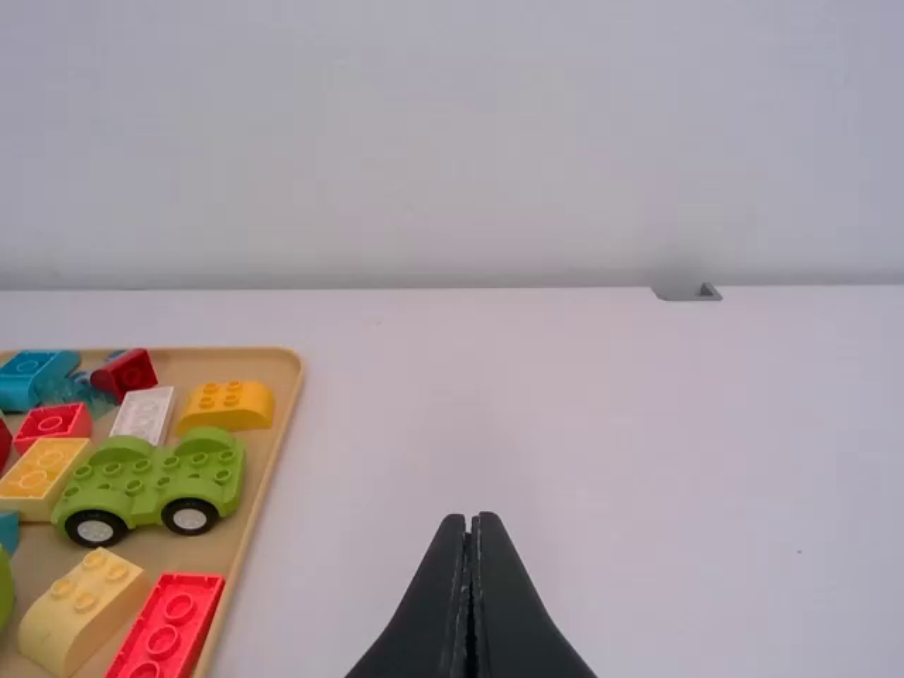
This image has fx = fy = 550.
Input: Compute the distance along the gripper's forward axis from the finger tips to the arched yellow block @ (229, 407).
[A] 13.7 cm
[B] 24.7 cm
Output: B
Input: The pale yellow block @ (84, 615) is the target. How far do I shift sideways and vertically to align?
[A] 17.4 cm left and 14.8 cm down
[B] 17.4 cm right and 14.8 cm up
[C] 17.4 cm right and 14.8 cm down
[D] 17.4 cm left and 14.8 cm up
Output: A
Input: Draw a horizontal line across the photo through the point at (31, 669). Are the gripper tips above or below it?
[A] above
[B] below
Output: A
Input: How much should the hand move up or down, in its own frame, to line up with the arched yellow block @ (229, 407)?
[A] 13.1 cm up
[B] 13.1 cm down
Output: B
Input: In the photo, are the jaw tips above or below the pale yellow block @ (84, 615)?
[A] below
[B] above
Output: B
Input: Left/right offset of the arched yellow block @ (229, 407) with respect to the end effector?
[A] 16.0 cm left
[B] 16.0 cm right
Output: A
